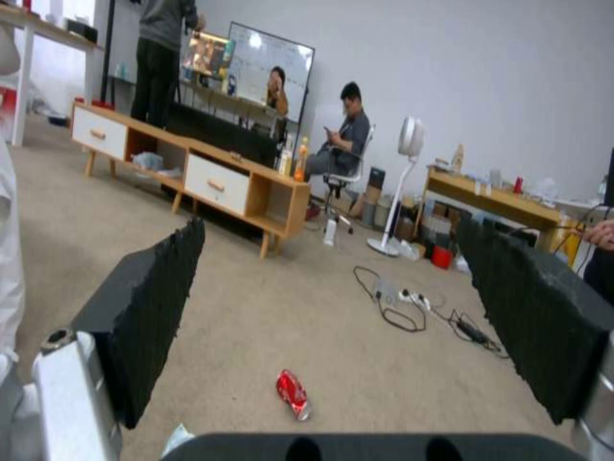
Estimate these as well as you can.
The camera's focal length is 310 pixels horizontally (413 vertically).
> the depth at the crushed red can @ x=293, y=394?
~2.9 feet.
> Compute the norm of the vector from the crushed red can @ x=293, y=394 to the surface at x=503, y=60.
~14.7 feet.
> How far away from the viewer does the surface at x=417, y=82 sit?
~14.1 feet.
> does the surface at x=503, y=60 sit closer to the lens than the surface at x=4, y=88 does
No.
